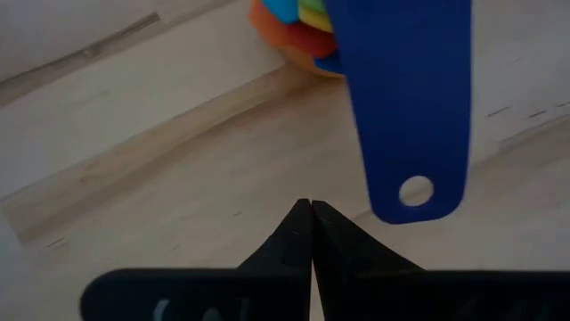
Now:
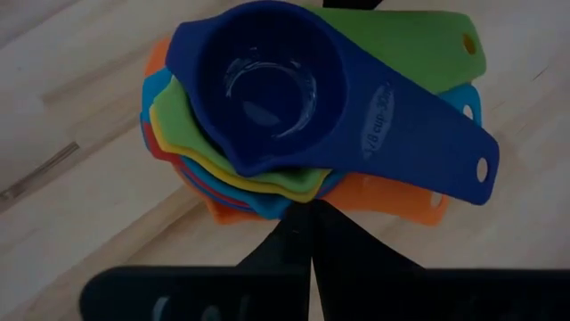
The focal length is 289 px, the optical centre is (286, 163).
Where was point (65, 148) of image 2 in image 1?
[145, 17]
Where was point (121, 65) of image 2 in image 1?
out of view
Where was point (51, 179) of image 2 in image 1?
[127, 46]
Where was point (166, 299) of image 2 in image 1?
on the gripper
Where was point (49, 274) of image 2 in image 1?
[110, 139]
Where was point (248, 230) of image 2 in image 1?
[307, 142]
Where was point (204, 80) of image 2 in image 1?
out of view
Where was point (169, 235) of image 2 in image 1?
[227, 128]
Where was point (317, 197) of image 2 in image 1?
moved
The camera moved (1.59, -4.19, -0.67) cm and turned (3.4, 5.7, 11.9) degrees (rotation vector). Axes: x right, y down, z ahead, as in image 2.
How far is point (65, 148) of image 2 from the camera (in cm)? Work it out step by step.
Same point in image 1: (145, 17)
Lens distortion: small
Corrected for the turn = (145, 17) rotated by (-3.4, -5.7, -11.9) degrees = (85, 66)
Shift in y = 66 - 148 = -82 px
Pixels from centre = 66 - 163 = -97 px
Depth = (focal length × move down - pixels from centre × move ahead) / shift = (289 × (-4.19) - (-97) × (-0.67)) / (-82) = (-1210.91 - 64.99) / (-82) = -1275.9 / (-82) = 15.6 cm
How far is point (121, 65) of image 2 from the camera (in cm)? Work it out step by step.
Same point in image 1: out of view, so can't triangulate
Estimated depth ≈ 15.8 cm
